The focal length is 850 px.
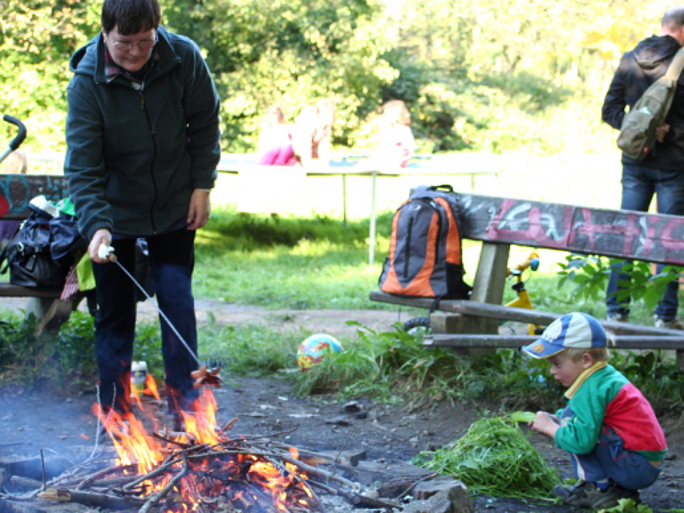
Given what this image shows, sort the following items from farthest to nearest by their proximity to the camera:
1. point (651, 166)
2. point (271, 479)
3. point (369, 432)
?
point (651, 166), point (369, 432), point (271, 479)

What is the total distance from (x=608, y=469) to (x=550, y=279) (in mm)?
5770

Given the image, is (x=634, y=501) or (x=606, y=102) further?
(x=606, y=102)

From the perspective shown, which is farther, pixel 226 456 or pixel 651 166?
pixel 651 166

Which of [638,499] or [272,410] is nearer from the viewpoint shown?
[638,499]

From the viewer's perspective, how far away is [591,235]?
471 centimetres

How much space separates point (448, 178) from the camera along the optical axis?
14887mm

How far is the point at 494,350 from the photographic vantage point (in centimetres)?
507

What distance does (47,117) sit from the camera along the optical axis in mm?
16869

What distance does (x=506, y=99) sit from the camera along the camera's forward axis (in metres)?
23.1

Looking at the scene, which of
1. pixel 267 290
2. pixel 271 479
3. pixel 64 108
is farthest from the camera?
pixel 64 108

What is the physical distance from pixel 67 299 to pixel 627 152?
359 centimetres

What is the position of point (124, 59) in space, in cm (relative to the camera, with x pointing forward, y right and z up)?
(324, -83, 75)

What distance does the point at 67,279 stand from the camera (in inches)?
189

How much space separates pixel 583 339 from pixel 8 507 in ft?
6.98

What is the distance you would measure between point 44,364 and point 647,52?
430 centimetres

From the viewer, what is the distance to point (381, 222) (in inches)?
498

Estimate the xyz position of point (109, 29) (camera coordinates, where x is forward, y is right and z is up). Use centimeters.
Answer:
(317, -86, 84)

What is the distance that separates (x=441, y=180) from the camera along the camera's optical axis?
13.9 meters

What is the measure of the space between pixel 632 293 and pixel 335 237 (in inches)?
277

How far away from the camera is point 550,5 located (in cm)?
2673

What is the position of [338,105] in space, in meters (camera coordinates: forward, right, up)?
(19.78, -0.09, 3.49)

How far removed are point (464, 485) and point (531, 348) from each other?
0.57 metres
